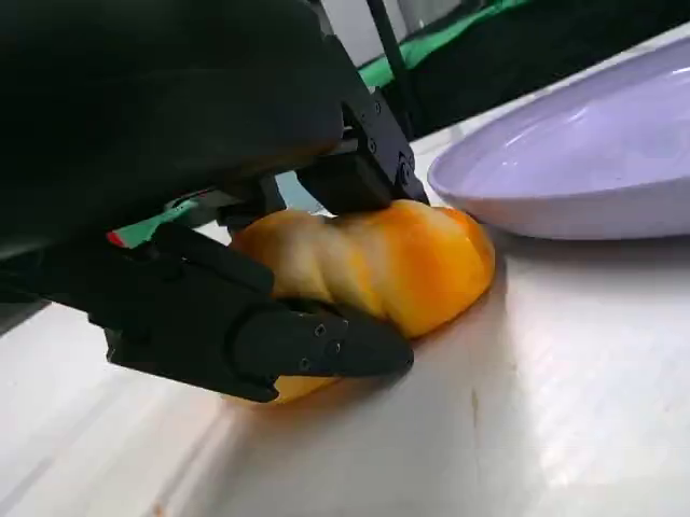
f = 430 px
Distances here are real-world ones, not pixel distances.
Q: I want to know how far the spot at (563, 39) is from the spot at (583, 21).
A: 3.3 cm
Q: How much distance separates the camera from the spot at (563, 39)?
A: 62.8 cm
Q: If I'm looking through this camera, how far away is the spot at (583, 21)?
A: 60.9 cm
